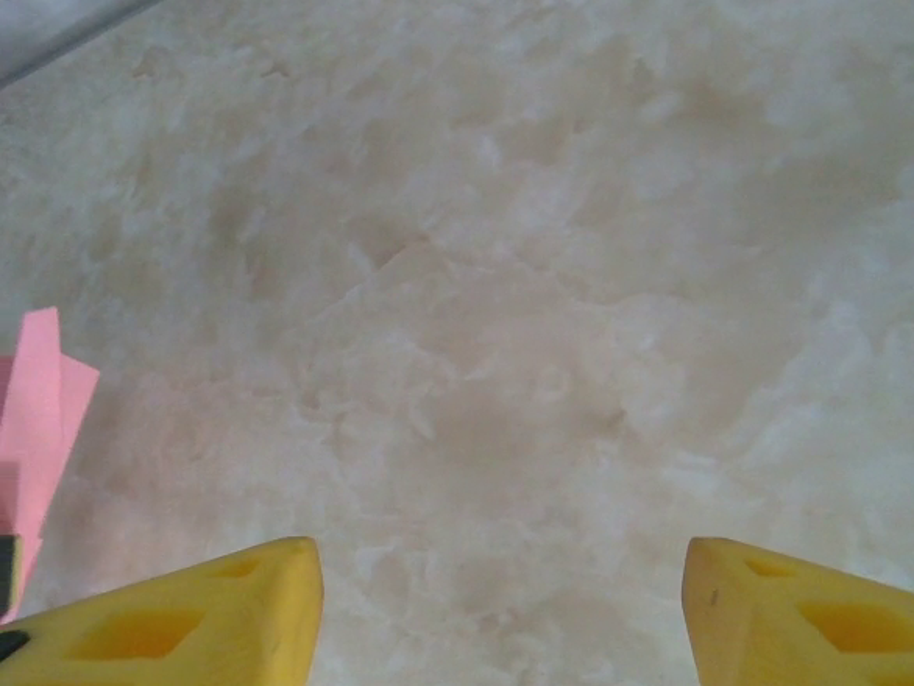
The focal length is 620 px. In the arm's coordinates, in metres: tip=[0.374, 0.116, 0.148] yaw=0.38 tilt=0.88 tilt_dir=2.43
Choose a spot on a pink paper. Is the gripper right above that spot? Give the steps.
Pink paper: at (47, 388)
Where the gripper would land: (694, 544)
Offset right in the image ≈ -0.285 m
Offset up in the image ≈ 0.070 m
Image right, in the arm's axes = (cos(yaw), sin(yaw)) = (cos(0.38), sin(0.38)) = (0.929, 0.371)
Image up, in the arm's axes = (-sin(yaw), cos(yaw)) = (-0.371, 0.929)
Move = offset right · image right + offset up · image up = -0.285 · (0.929, 0.371) + 0.070 · (-0.371, 0.929) = (-0.291, -0.041) m
Goal = tip + move = (0.374, 0.116) + (-0.291, -0.041) = (0.083, 0.075) m
Distance to move = √((-0.291)² + (-0.041)²) = 0.294 m
Lined up (within 0.02 m)? 0.294 ≥ 0.02, so no
